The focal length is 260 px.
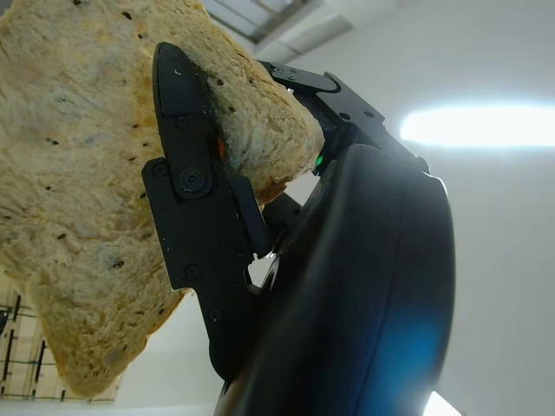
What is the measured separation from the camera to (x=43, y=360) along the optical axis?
2.593 meters

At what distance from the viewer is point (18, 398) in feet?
8.436

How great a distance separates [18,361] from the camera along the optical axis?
2.525 metres
